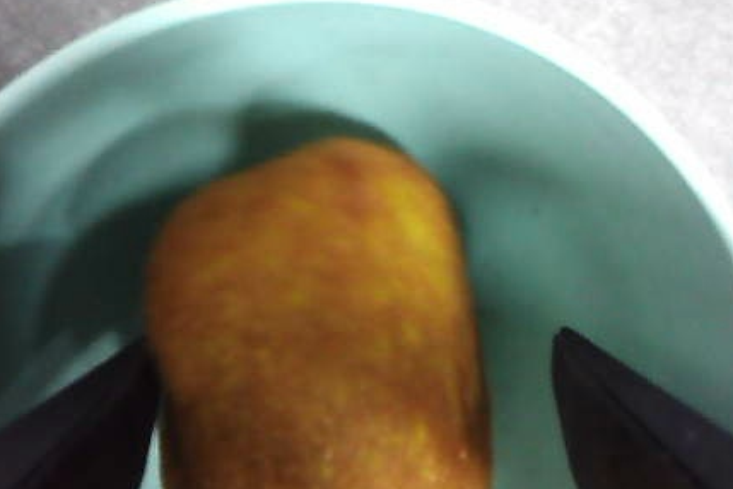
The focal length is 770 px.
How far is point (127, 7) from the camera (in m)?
0.152
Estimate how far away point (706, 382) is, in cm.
11.9
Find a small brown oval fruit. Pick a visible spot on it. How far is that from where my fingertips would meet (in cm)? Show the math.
Where the fingertips would meet: at (366, 355), depth ~ 12.3 cm
Small brown oval fruit: at (325, 440), depth ~ 9.9 cm
Ahead = object depth - fingertip depth = 9.9 - 12.3 = -2.4 cm
Right of the fingertips ~ -0.5 cm
Down from the fingertips ~ 0.5 cm
Straight-line distance = sqrt(ahead**2 + right**2 + down**2) = sqrt((-2.4)**2 + (-0.5)**2 + 0.5**2) = 2.5 cm
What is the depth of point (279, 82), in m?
0.126
